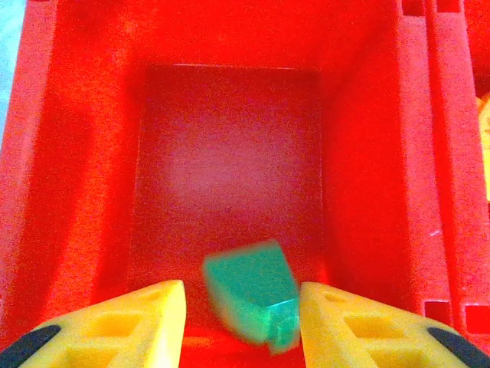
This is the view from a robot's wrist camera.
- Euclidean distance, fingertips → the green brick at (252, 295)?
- ~1.7 cm
